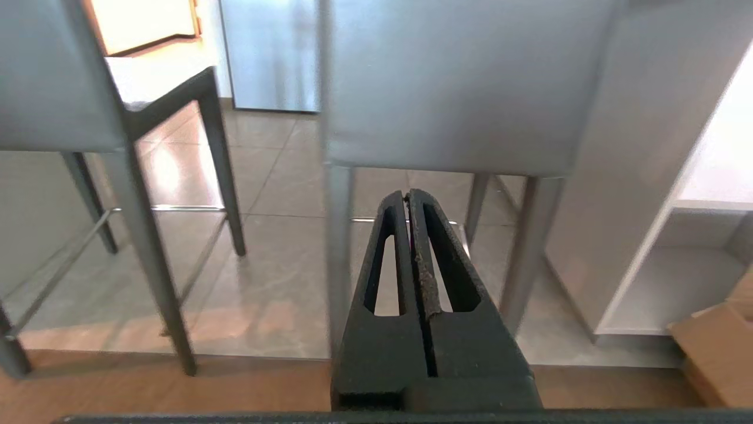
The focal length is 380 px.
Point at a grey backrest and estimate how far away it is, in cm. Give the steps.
Location: (459, 77)
Edge pixels: (322, 88), (595, 88)
Size in the image = 595 − 322 = 273 px
Physical size ≈ 36.0 cm
Distance from the camera = focal length × physical size ÷ size in the image = 380 × 36.0 ÷ 273 = 50.1 cm
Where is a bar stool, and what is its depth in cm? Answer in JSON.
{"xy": [69, 115], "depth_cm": 51.7}
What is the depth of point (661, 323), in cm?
88.5
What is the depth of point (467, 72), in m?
0.490
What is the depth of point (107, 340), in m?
0.899
